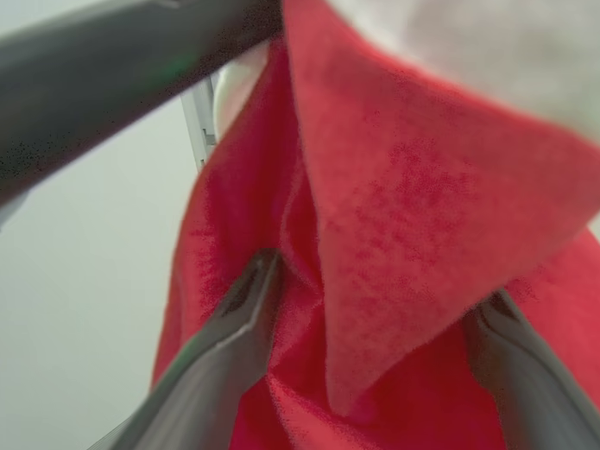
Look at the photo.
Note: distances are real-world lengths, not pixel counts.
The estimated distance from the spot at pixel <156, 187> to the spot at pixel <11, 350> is 295 millimetres.
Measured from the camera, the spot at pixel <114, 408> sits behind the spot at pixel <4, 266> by 138 millimetres.
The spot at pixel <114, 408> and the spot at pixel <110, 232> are 283 millimetres apart.
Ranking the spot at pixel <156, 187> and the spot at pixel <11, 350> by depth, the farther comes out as the spot at pixel <156, 187>.
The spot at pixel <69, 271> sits 626 millimetres from the camera.
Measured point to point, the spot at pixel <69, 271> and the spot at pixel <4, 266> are 78 millimetres apart.
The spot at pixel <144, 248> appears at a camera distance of 711 millimetres.
